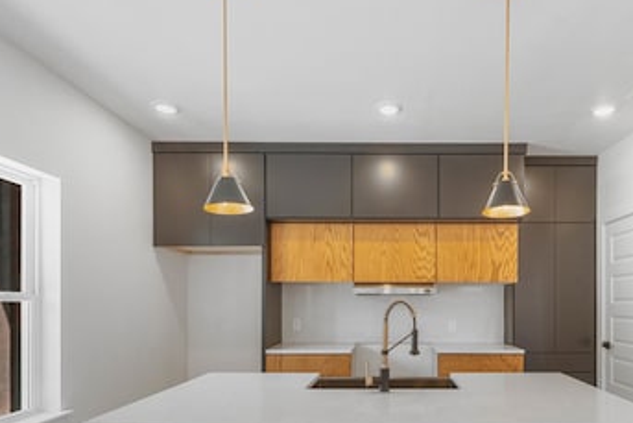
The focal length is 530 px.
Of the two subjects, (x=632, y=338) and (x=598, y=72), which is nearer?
(x=598, y=72)

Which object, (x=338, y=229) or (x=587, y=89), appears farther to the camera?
(x=338, y=229)

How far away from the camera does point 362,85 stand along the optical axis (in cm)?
328

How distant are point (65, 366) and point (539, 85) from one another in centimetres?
327

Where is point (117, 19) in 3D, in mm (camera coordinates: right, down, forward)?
(-874, -843, 2684)

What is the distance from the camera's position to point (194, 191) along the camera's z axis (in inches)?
180

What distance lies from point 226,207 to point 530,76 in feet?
6.16

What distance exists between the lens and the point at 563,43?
263 centimetres

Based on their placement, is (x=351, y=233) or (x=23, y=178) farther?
(x=351, y=233)

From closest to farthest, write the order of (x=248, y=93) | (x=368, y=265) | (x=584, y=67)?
1. (x=584, y=67)
2. (x=248, y=93)
3. (x=368, y=265)

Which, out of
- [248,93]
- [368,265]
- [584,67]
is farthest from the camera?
[368,265]

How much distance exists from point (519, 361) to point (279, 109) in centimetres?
266

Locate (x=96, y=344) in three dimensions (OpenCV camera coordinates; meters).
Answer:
(-1.40, 0.88, 3.57)

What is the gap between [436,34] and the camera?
103 inches

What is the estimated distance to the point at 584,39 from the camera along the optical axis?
258 cm

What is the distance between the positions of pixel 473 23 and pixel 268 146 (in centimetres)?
234

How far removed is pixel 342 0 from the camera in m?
2.39

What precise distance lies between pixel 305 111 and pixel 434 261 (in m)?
1.63

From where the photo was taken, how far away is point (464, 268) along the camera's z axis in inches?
171

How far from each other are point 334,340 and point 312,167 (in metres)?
1.56

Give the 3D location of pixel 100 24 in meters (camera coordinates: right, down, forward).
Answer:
(-0.97, -0.84, 2.75)

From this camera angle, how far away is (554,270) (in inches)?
172

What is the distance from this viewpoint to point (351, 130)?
4.15m
